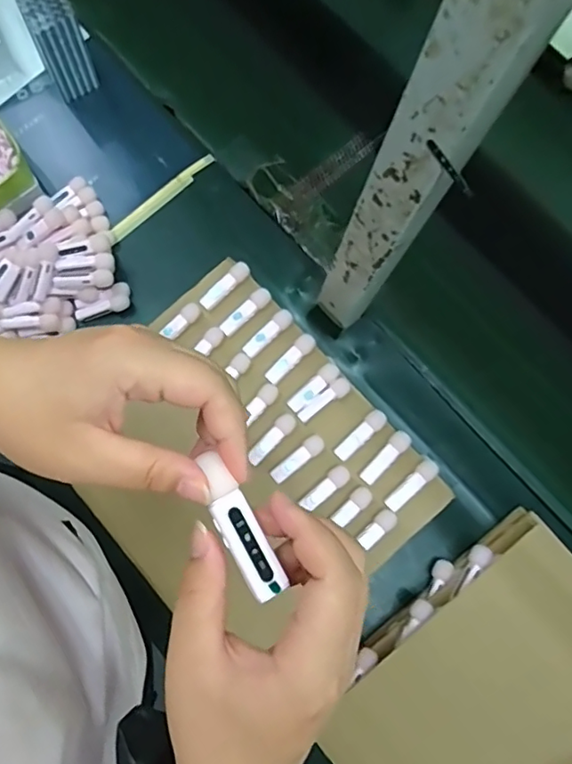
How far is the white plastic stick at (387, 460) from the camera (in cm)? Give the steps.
Edge pixels: (407, 434), (363, 482)
True span ≈ 6.6 cm
Span in the image = sqrt((407 - 363)^2 + (482 - 434)^2) = 65 px
Focal length ≈ 550 px
Distance = focal length * true span / span in the image = 550 * 6.6 / 65 = 55.8 cm
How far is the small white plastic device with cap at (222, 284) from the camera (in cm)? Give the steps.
Edge pixels: (202, 307), (247, 265)
True span ≈ 6.6 cm
Span in the image = sqrt((247 - 202)^2 + (307 - 265)^2) = 62 px
Distance = focal length * true span / span in the image = 550 * 6.6 / 62 = 58.5 cm
